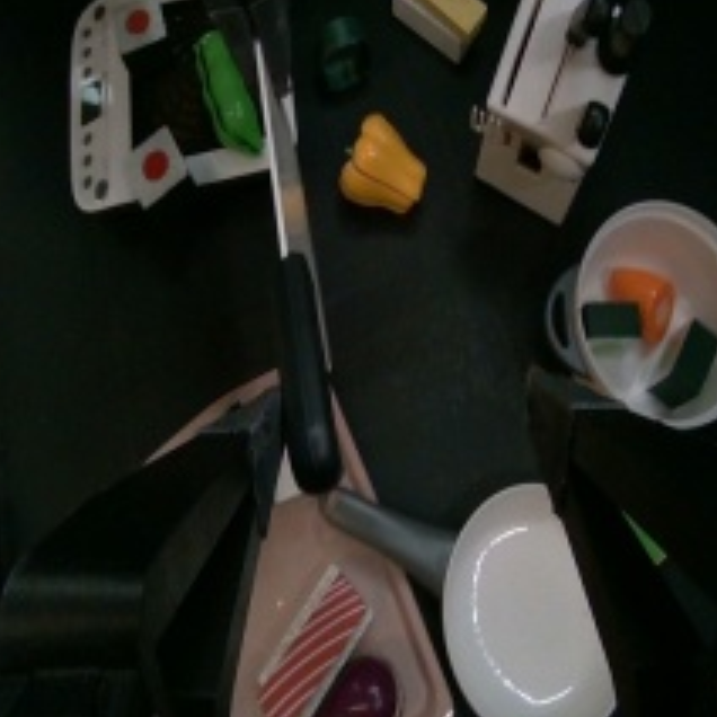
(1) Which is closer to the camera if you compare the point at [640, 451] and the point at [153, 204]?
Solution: the point at [640, 451]
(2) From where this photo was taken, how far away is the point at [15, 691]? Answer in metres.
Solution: 0.07 meters
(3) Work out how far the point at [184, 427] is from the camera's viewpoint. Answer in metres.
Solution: 0.41 meters
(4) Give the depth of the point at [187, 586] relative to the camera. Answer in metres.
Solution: 0.09 meters
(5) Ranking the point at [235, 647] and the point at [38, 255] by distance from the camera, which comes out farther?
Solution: the point at [38, 255]
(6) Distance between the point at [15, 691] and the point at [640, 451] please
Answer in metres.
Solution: 0.10 meters
